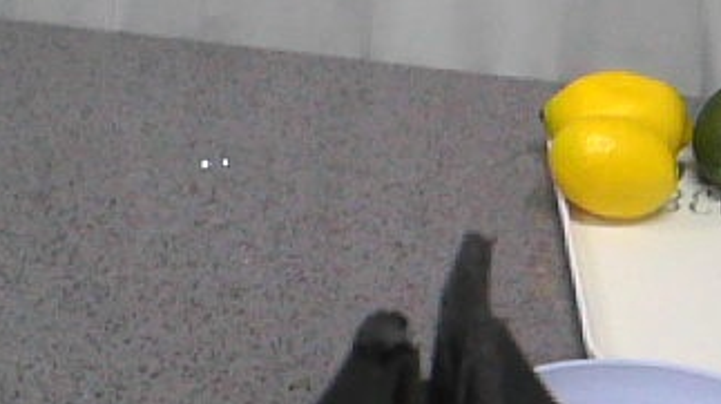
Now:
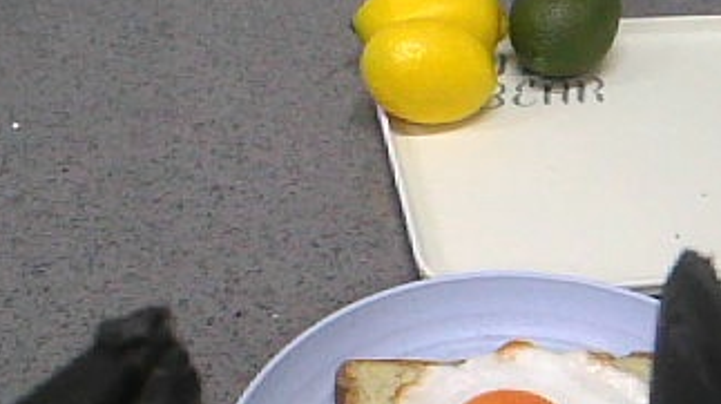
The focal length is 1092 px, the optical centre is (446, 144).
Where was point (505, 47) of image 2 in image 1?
[686, 155]
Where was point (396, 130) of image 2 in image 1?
[574, 218]
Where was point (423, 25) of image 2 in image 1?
[613, 122]
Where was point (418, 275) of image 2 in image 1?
[586, 355]
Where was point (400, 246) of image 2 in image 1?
[570, 326]
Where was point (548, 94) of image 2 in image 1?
out of view
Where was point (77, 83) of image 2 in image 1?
[281, 133]
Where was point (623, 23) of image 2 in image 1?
out of view
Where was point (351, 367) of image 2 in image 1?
out of view
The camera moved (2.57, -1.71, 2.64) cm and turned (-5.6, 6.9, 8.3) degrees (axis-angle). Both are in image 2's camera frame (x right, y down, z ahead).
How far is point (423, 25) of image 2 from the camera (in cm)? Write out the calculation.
Match in image 1: (613, 122)
Lens distortion: small
Corrected for the turn = (613, 122) rotated by (5.6, -6.9, -8.3) degrees = (469, 1)
Disparity in x = 469 - 423 = 46 px
Pixels from centre = 469 - 446 = 23 px
Depth = (focal length * move right - pixels from centre * move ahead) / disparity = (1092 * 2.57 - 23 * 2.64) / 46 = (2806.44 - 60.72) / 46 = 2745.72 / 46 = 59.7 cm
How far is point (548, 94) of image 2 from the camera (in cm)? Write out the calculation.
Match in image 1: out of view, so can't triangulate
Depth ~ 65.4 cm
